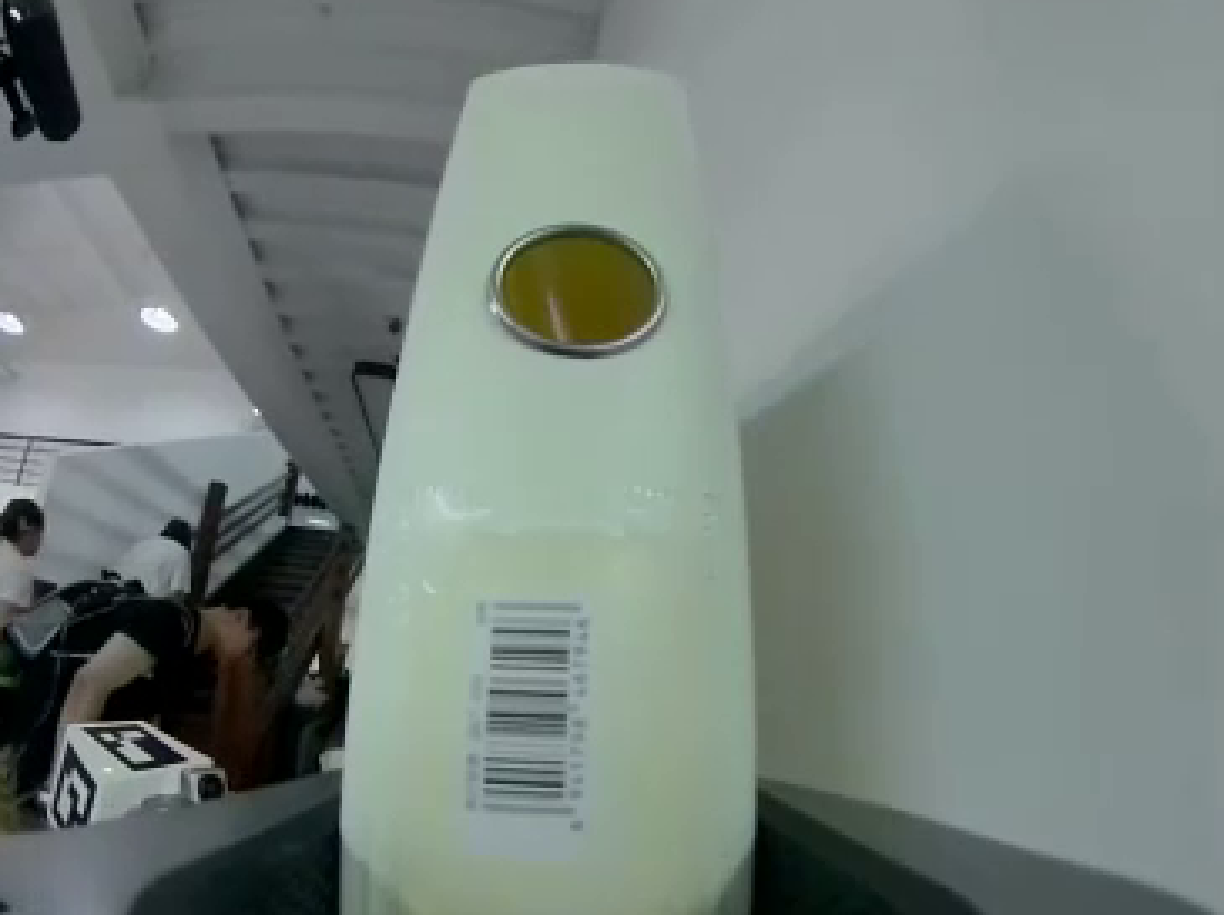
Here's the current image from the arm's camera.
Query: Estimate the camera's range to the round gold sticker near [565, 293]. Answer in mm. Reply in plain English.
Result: From the viewpoint of this photo, the round gold sticker near [565, 293] is 94mm away.
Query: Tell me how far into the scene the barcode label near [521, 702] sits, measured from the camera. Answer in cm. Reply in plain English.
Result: The barcode label near [521, 702] has a depth from the camera of 7.4cm.
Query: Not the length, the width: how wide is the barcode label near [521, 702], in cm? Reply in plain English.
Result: Edge to edge, the barcode label near [521, 702] spans 1.7cm.
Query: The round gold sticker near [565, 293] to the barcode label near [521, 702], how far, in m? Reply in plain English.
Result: The direct distance between the round gold sticker near [565, 293] and the barcode label near [521, 702] works out to 0.075m.
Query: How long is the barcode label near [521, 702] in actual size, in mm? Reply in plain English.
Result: Measured along its longest side, the barcode label near [521, 702] is about 37mm.
